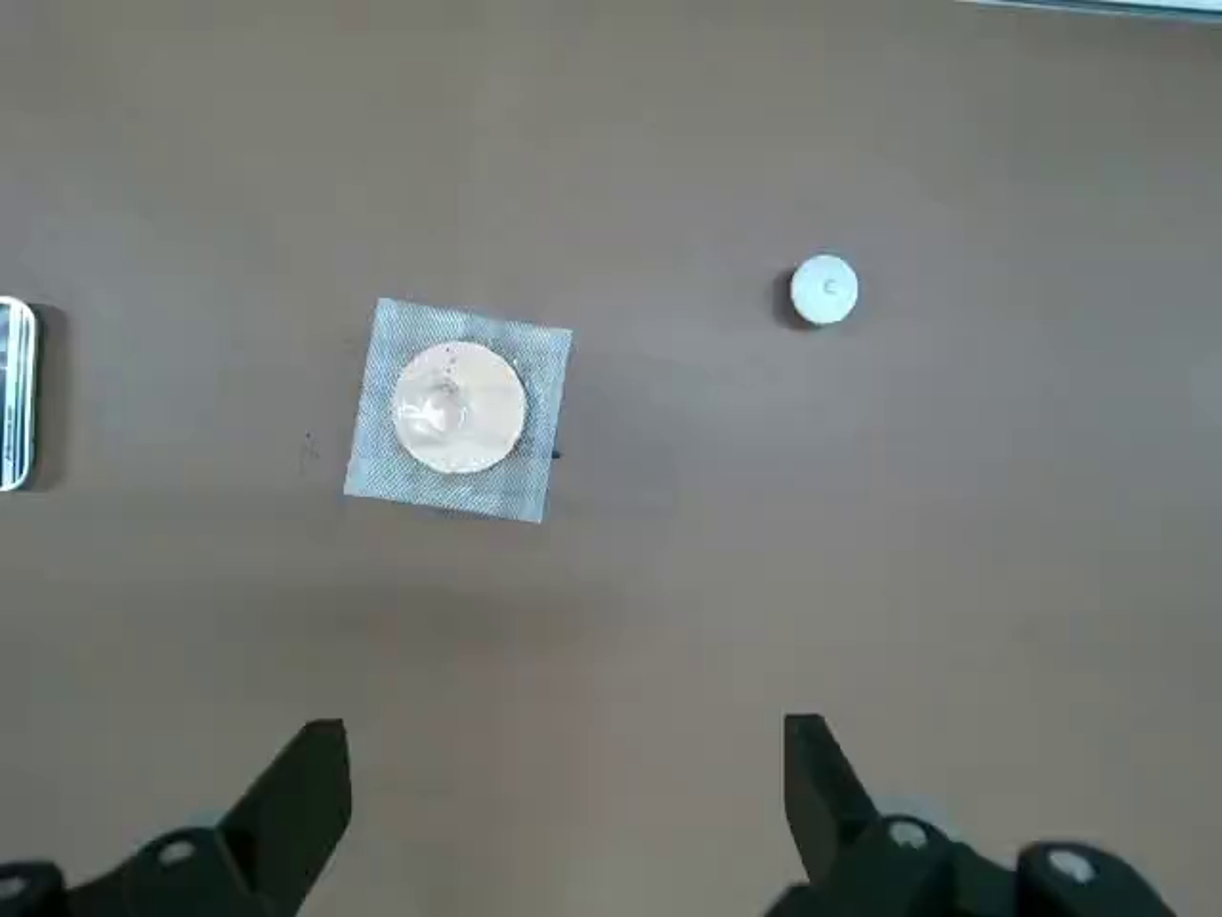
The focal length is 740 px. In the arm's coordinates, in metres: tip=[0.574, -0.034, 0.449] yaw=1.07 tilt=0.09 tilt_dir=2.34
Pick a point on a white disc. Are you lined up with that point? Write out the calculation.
White disc: pixel (457, 407)
Going straight down, the gripper lands at: (591, 510)
Error right in the picture ≈ -0.082 m
Error up in the picture ≈ 0.078 m
Picture right, in the arm's axes = (cos(yaw), sin(yaw)) = (cos(1.07), sin(1.07)) = (0.480, 0.877)
Picture up, in the arm's axes = (-sin(yaw), cos(yaw)) = (-0.877, 0.480)
Move = error right × picture right + error up × picture up = -0.082 × (0.480, 0.877) + 0.078 × (-0.877, 0.480) = (-0.108, -0.034) m
Goal = tip + move = (0.574, -0.034) + (-0.108, -0.034) = (0.466, -0.068) m
Length of the move = √((-0.108)² + (-0.034)²) = 0.113 m
Lined up (within 0.02 m)? 0.113 ≥ 0.02, so no
